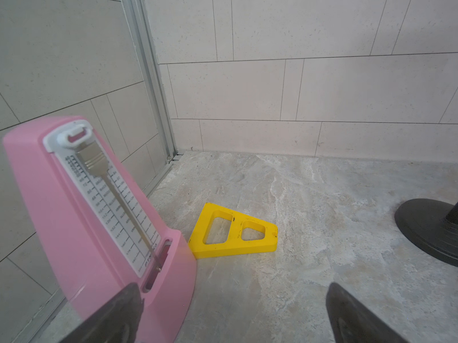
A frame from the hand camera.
Q1. Please say if the black round-based stand located at column 443, row 229 is on the left or right of the tool. Return JSON.
A1. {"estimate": "right"}

Q2. Does the TCP fall short of the black round-based stand located at column 443, row 229 after 10 centimeters along its heading? Return JSON.
A2. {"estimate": true}

